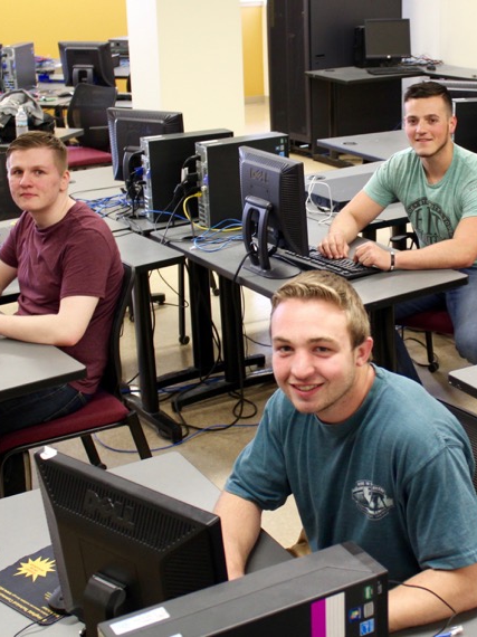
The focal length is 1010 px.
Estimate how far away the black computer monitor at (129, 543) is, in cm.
145.0
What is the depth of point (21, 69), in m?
7.641
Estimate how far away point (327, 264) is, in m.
3.553
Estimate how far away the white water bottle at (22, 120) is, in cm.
576.2
